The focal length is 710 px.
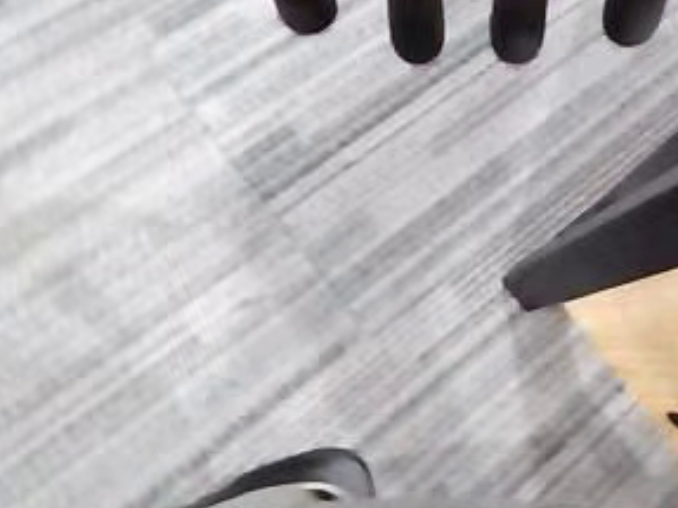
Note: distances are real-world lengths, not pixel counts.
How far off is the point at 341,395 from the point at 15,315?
28.7 cm

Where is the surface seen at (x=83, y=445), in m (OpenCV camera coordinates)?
(-0.205, 0.158, 0.669)

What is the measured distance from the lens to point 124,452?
666mm

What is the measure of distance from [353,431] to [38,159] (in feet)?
1.254

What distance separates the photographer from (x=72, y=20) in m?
0.757

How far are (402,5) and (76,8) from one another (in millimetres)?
671

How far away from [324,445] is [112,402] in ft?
0.601

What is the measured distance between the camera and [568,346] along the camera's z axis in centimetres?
67.9

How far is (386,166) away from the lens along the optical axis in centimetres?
71.7

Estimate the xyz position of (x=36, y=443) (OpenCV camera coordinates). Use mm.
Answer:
(-241, 154, 671)

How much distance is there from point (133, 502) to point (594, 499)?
402mm

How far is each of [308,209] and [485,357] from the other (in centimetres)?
22.3

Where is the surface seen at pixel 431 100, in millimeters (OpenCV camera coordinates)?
(95, -160, 730)

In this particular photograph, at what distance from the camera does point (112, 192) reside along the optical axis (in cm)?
71.9

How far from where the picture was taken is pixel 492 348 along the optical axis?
2.230 ft

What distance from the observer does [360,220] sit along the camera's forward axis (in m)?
0.707

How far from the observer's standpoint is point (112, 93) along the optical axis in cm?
74.0

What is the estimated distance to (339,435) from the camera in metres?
0.665
